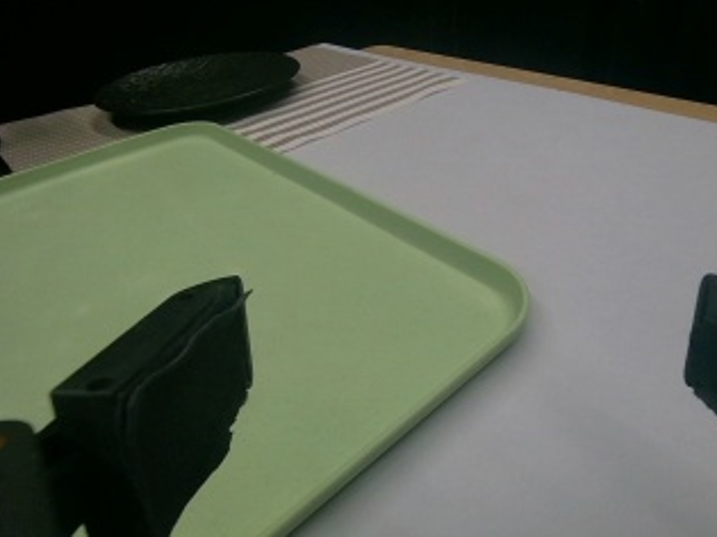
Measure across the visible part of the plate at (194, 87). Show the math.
Physical size ≈ 19.9 cm
Edges: (97, 102), (295, 74)
Apparent size = √((295 − 97)² + (102 − 74)²) = 200 px
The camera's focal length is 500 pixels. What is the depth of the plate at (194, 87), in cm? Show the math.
Distance = focal length × physical size ÷ apparent size = 500 × 19.9 ÷ 200 = 49.8 cm
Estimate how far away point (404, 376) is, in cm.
19.9
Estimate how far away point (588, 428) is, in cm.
18.0
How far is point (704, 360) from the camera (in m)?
0.088
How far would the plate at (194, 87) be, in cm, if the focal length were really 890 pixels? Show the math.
Distance = focal length × physical size ÷ apparent size = 890 × 19.9 ÷ 200 = 88.6 cm
